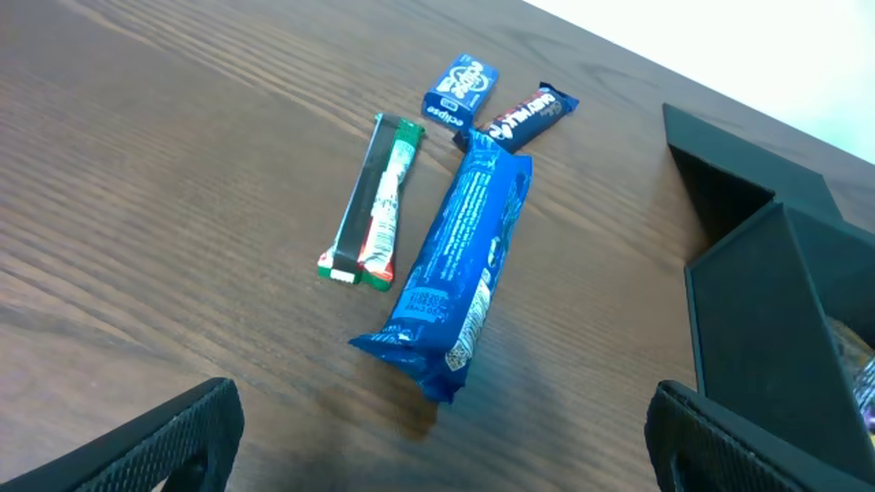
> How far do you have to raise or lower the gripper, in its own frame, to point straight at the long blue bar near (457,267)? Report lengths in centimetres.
2.8 centimetres down
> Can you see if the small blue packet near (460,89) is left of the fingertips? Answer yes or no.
No
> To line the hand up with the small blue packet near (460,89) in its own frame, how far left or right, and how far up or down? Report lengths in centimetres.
1.4 centimetres right / 3.1 centimetres up
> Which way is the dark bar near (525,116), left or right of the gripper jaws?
Right
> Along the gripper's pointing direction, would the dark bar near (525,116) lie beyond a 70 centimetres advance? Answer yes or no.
No
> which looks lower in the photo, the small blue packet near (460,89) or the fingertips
The fingertips
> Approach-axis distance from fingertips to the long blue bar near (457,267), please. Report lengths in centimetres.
11.3 centimetres
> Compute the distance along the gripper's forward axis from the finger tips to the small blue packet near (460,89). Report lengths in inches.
11.2 inches
